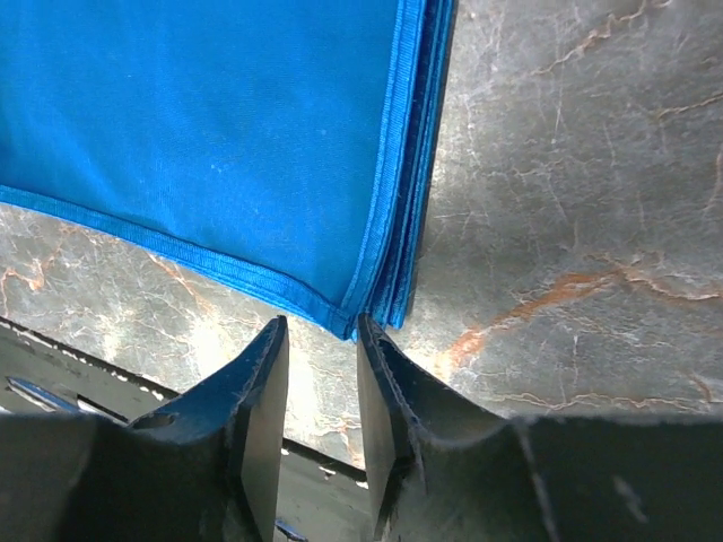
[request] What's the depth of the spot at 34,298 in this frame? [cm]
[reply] Approximately 31.2cm.
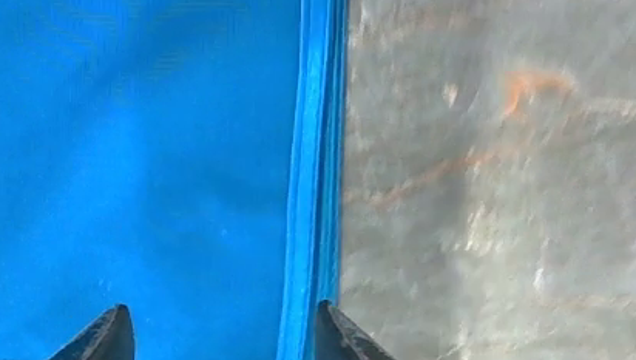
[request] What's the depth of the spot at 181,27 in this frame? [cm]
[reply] Approximately 20.6cm.
